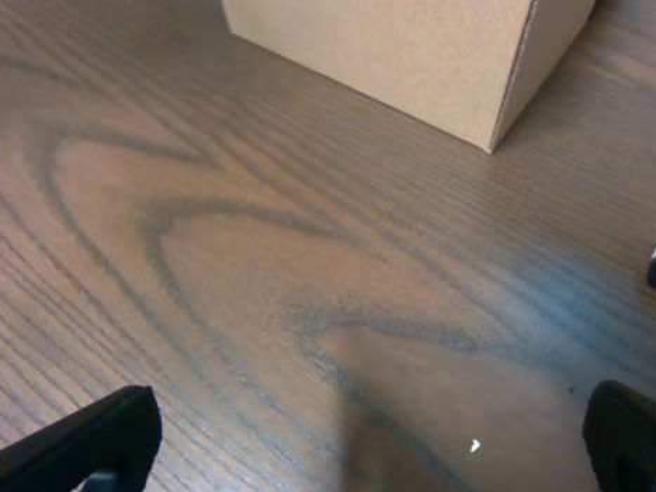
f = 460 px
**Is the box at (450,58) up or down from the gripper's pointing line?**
Move the gripper up.

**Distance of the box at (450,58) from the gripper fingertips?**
Around 17.2 cm, I'd say.

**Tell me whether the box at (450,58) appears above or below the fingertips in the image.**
The box at (450,58) appears above the fingertips in the image.

